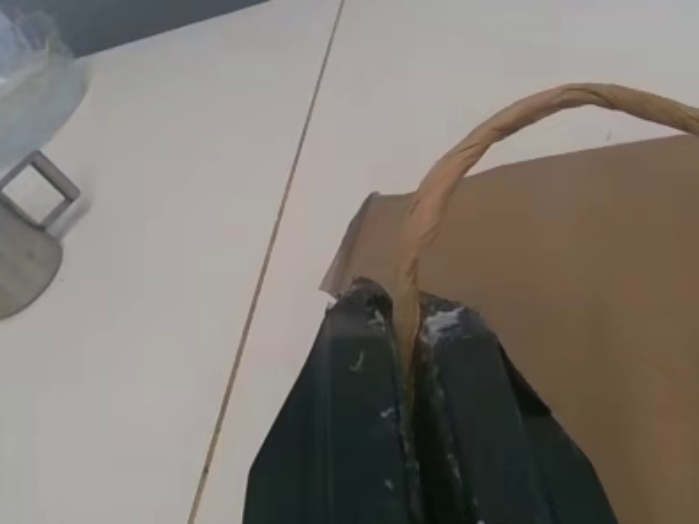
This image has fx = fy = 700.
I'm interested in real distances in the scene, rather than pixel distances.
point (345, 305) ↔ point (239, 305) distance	31 centimeters
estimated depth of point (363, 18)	54 centimeters
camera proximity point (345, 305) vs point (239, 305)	point (345, 305)
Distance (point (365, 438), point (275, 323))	31 centimeters
